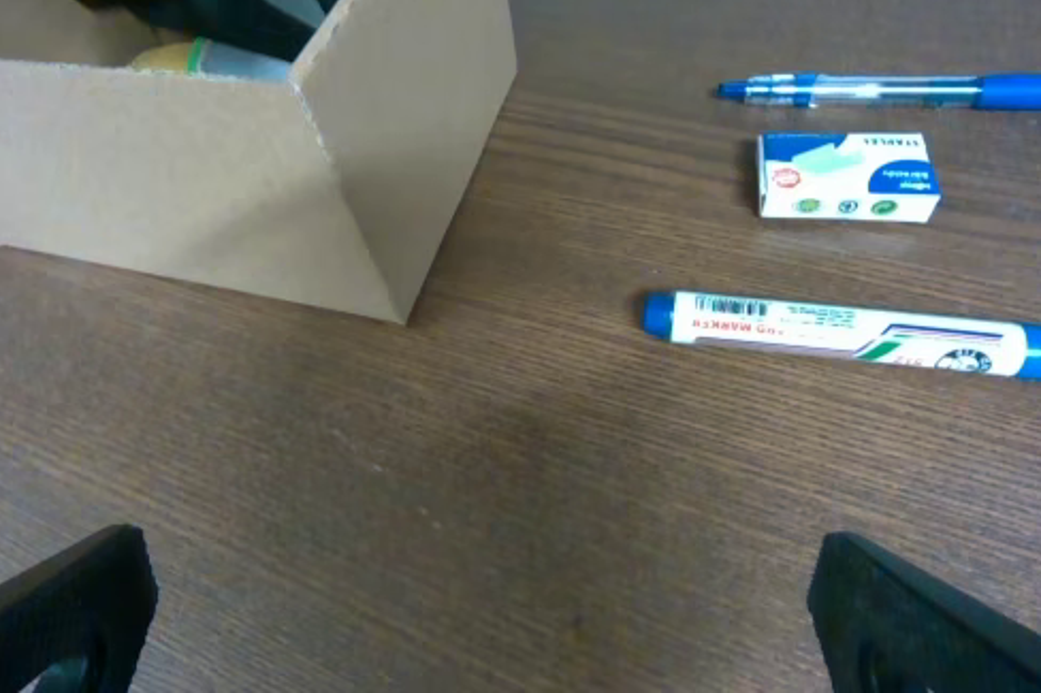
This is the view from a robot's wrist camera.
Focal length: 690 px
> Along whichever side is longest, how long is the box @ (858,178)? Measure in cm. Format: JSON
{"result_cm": 5.3}
